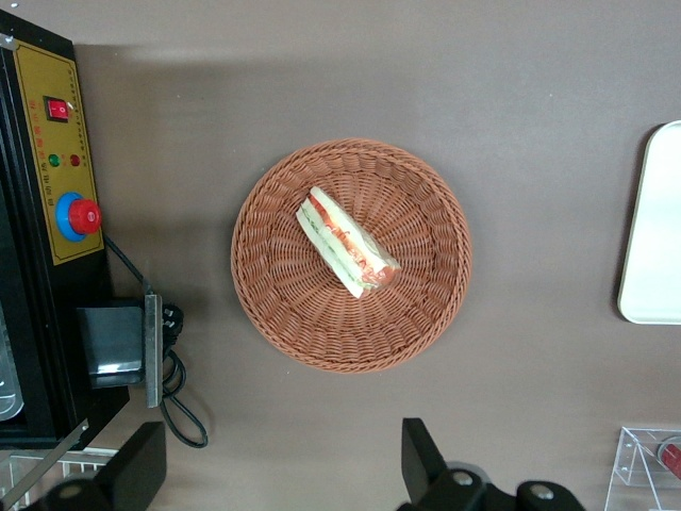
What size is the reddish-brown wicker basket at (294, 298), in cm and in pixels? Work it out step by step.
Physical size ≈ 28.9 cm
Edge pixels: (232, 255), (470, 255)
Size in pixels = 470 - 232 = 238 px
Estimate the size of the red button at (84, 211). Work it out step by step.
Physical size ≈ 4.1 cm
Edge pixels: (84, 199), (84, 233)
Size in pixels = 233 - 199 = 34 px
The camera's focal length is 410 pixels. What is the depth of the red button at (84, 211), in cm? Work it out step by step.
Depth = focal length * physical size / size in pixels = 410 * 4.1 / 34 = 49.4 cm
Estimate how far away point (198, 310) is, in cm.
58.3
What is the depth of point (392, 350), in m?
0.54
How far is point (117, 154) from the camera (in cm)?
53.5
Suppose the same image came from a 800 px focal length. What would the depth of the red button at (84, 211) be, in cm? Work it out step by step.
Depth = focal length * physical size / size in pixels = 800 * 4.1 / 34 = 96.5 cm
